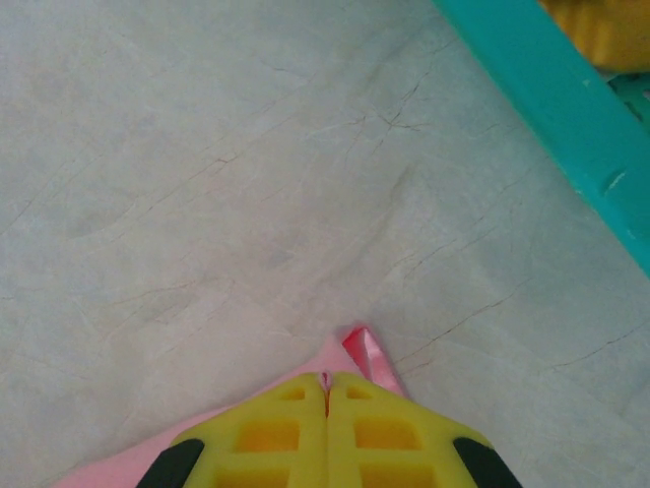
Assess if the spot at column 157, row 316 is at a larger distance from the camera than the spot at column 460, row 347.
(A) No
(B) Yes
B
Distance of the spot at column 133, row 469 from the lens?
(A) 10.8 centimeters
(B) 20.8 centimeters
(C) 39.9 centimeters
B
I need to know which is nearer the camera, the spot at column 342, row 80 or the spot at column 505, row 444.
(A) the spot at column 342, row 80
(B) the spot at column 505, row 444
B
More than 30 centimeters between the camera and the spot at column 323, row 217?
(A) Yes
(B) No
B
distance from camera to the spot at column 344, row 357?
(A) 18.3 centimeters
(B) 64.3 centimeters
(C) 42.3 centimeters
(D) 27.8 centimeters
A
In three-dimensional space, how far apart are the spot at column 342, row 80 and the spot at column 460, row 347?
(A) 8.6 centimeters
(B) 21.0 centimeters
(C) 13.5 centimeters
C
